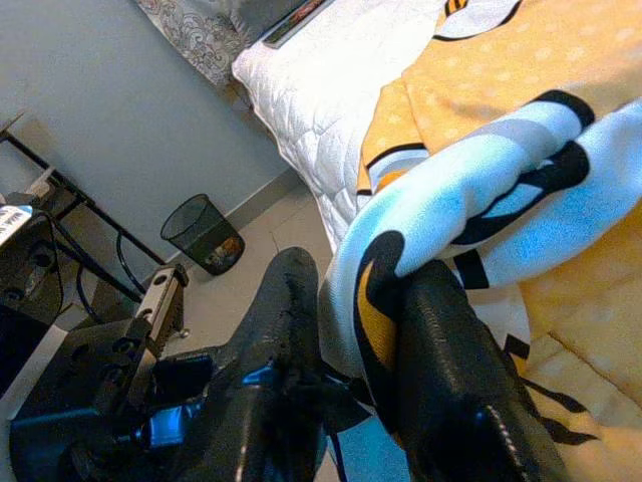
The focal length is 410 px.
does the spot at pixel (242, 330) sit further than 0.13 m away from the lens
no

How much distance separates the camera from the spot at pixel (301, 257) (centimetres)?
8.6 cm

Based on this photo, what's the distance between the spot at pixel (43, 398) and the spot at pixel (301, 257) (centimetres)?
9.4 cm

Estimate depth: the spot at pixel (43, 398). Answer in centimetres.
11.9 cm

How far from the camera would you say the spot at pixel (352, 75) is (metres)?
0.590 m

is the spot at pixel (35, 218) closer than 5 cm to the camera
no

